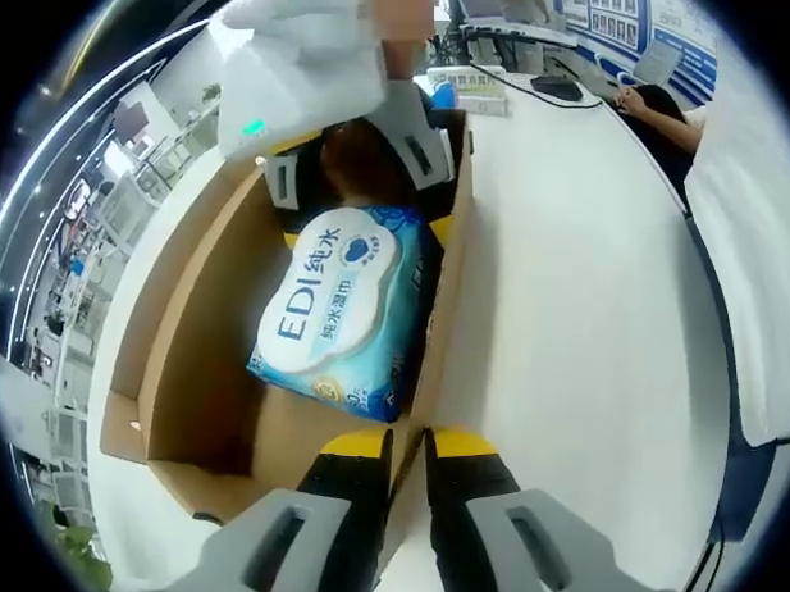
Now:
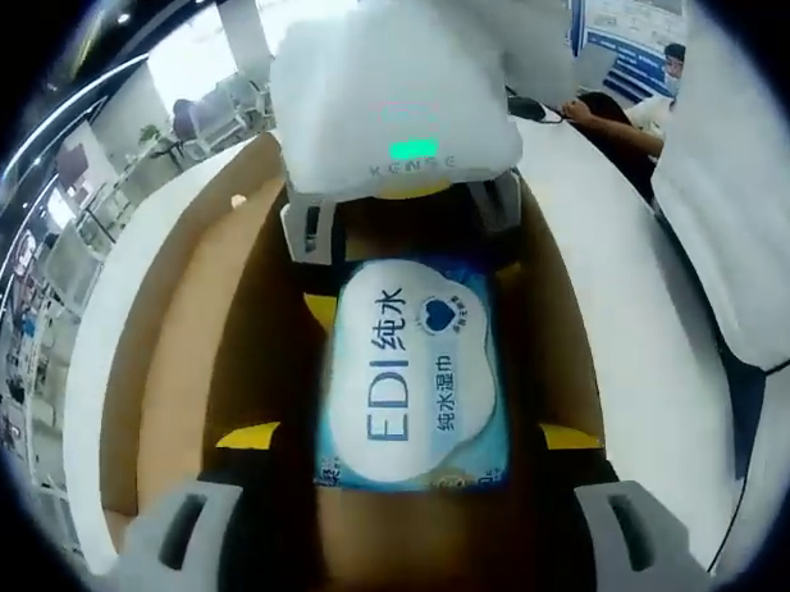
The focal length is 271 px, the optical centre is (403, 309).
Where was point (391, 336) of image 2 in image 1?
[318, 262]
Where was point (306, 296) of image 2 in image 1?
[285, 234]
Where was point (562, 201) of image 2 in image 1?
[566, 176]
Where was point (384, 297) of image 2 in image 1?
[325, 234]
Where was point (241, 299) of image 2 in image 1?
[231, 230]
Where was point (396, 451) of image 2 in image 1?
[290, 347]
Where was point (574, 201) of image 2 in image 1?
[580, 178]
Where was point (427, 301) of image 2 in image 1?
[352, 239]
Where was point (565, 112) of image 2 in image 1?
[620, 101]
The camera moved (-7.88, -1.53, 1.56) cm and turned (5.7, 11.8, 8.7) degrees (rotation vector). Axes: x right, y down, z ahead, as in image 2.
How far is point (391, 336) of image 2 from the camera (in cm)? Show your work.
Match in image 1: (318, 262)
Lens distortion: small
With the camera's turn undone = (318, 262) rotated by (-5.7, -11.8, -8.7) degrees = (248, 305)
Parallax in x = 248 − 391 = -143 px
Pixels from centre = 248 − 403 = -155 px
Depth = (focal length × move right − pixels from centre × move ahead) / parallax = (271 × (-7.88) − (-155) × 1.56) / (-143) = (-2135.48 − (-241.8)) / (-143) = -1893.68 / (-143) = 13.2 cm
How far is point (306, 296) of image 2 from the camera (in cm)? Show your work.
Match in image 1: (285, 234)
Lens distortion: too large to triangulate
Depth by eye ≈ 15.9 cm
